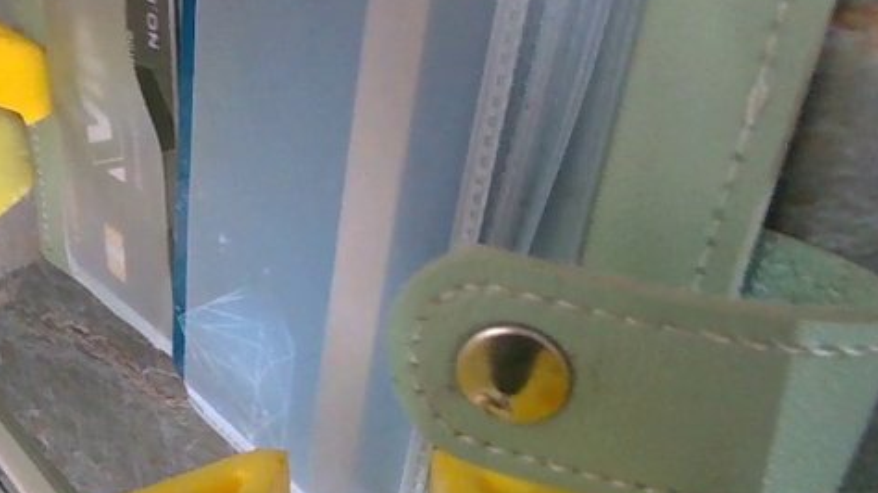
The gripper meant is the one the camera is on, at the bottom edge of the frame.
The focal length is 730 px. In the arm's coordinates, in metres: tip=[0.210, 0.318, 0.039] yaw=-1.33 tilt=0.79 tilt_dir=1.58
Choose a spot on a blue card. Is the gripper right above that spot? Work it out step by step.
Blue card: at (295, 143)
Where the gripper would land: (383, 467)
Offset right in the image ≈ -0.016 m
Offset up in the image ≈ 0.042 m
Image right, in the arm's axes = (cos(yaw), sin(yaw)) = (cos(-1.33), sin(-1.33)) = (0.238, -0.971)
Image up, in the arm's axes = (-sin(yaw), cos(yaw)) = (0.971, 0.238)
Move = offset right × image right + offset up × image up = -0.016 × (0.238, -0.971) + 0.042 × (0.971, 0.238) = (0.037, 0.026) m
New position = tip + move = (0.210, 0.318) + (0.037, 0.026) = (0.247, 0.344) m
Length of the move = √(0.037² + 0.026²) = 0.045 m
Lined up (within 0.02 m)? 0.045 ≥ 0.02, so no
